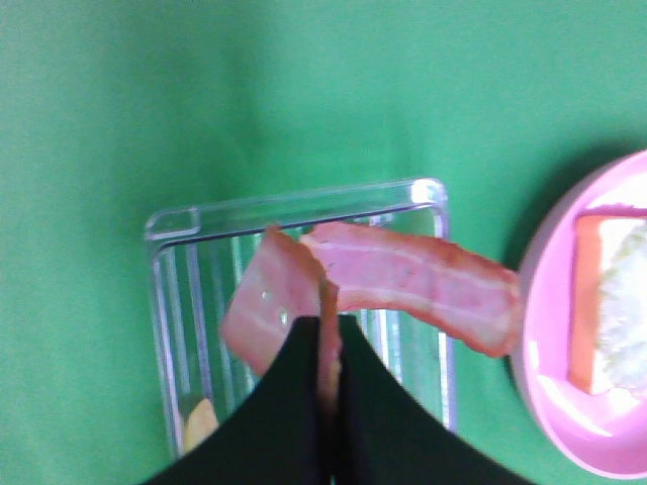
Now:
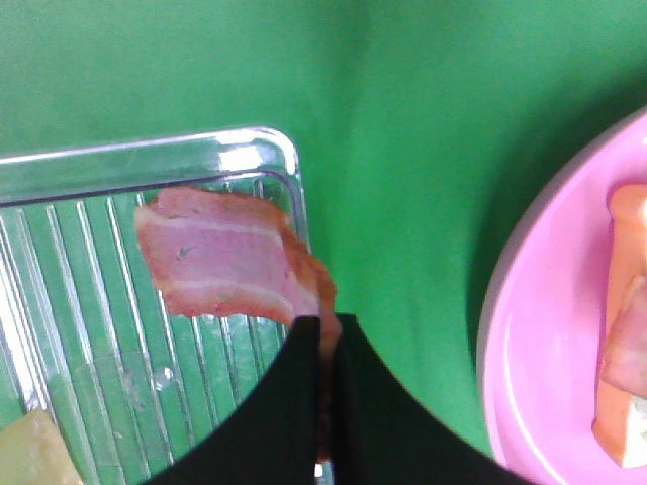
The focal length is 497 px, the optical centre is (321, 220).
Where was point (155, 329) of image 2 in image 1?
hidden
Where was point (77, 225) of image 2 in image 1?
[249, 250]
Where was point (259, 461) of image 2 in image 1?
on the gripper
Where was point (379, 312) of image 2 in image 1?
hidden
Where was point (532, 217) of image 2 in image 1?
[544, 235]
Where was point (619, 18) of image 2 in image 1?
[573, 120]
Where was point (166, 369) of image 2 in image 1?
hidden
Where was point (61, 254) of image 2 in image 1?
[235, 272]
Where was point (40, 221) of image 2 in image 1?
[224, 247]
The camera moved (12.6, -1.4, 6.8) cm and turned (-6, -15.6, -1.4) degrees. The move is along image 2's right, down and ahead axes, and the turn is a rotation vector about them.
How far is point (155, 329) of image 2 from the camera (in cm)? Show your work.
In image 1: hidden, so can't triangulate
Estimated depth ≈ 20.2 cm
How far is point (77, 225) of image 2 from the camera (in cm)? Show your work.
In image 1: (249, 250)
Lens distortion: small
With the camera's turn undone = (249, 250) rotated by (6, 15.6, 1.4) degrees = (385, 197)
Disparity in x = 385 − 77 = 308 px
Pixels from centre = 385 − 321 = 64 px
Depth = (focal length × move right − pixels from centre × move ahead) ÷ disparity = (497 × 12.6 − 64 × 6.8) ÷ 308 = (6262.2 − 435.2) ÷ 308 = 5827 ÷ 308 = 18.9 cm
